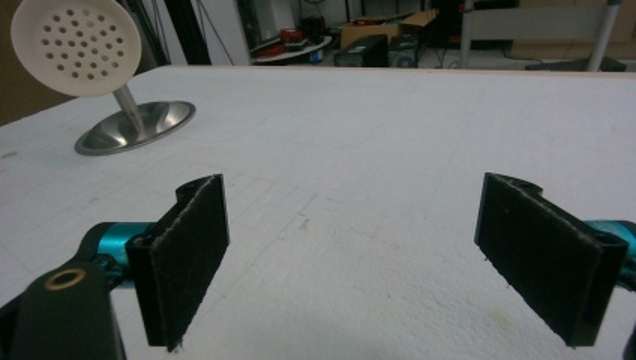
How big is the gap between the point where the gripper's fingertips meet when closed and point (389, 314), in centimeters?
6.9

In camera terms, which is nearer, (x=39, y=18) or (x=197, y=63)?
(x=39, y=18)

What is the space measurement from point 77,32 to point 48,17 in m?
0.024

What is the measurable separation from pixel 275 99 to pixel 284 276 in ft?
0.922

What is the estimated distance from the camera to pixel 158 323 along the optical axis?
0.065m

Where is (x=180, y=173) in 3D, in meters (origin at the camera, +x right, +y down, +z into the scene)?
(-0.123, -0.006, 0.291)

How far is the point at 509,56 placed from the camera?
2110mm

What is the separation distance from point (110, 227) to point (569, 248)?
0.325ft

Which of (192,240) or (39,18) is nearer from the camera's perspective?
(192,240)

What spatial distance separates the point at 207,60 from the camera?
1.523 meters

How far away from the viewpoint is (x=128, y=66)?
0.369 m

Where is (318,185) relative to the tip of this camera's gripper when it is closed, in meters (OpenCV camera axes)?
(-0.008, -0.002, 0.127)

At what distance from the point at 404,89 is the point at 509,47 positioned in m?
2.260

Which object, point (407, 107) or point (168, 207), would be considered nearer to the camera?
point (168, 207)

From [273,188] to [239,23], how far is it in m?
2.604

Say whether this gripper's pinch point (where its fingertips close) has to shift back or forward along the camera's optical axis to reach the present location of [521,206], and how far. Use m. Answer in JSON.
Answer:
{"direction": "back", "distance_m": 0.032}

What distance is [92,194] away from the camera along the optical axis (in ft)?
0.940

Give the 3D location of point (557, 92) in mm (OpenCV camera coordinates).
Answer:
(221, -81, 299)

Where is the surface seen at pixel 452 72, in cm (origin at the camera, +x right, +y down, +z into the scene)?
(15.9, -12.6, 38.3)

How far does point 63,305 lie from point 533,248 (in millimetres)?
94

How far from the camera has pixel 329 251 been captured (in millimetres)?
185

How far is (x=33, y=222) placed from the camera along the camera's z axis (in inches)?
10.38

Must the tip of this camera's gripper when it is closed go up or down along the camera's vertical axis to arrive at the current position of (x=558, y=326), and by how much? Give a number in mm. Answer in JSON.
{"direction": "down", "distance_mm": 25}

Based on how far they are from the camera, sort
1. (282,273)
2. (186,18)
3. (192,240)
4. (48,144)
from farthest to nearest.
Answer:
(186,18), (48,144), (282,273), (192,240)

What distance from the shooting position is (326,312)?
15.3 centimetres

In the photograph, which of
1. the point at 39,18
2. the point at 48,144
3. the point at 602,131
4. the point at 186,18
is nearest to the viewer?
the point at 602,131

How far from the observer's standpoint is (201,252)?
83 millimetres
